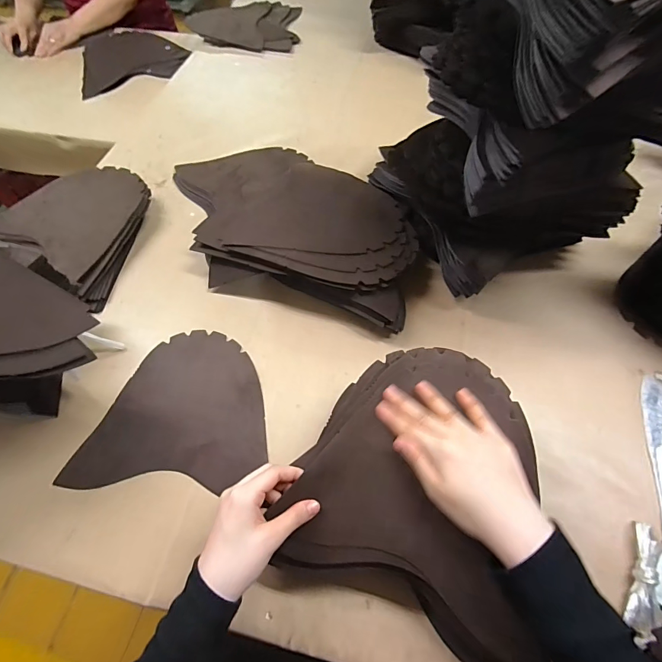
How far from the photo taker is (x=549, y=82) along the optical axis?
31.0 centimetres

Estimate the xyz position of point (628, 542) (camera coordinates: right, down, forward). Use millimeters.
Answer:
(316, 225, 412)

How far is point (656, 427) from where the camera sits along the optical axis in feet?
1.57

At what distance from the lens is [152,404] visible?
50.6 cm

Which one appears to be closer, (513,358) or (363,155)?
(513,358)

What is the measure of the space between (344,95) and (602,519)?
0.88 m

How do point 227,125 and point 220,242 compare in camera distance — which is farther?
point 227,125

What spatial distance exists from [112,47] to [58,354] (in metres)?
1.02

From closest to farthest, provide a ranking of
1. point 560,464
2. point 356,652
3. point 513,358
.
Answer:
point 356,652
point 560,464
point 513,358

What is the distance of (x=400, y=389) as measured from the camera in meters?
0.41

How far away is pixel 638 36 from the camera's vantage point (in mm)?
288

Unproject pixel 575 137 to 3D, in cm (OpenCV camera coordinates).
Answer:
(24.9, -19.7, 39.6)

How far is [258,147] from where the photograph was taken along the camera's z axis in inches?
30.00

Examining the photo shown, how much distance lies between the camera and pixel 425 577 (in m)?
0.35

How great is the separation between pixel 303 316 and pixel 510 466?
0.34 m

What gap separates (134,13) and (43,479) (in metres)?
1.24

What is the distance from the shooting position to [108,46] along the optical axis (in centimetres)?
100.1

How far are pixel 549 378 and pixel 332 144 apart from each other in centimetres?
57.5

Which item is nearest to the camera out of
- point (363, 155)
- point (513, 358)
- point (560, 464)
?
point (560, 464)

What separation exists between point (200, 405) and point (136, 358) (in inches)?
4.70

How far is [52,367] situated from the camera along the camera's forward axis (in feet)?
1.26

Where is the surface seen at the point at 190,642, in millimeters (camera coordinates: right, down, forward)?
(-112, 248, 301)

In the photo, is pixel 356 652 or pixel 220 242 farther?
pixel 220 242
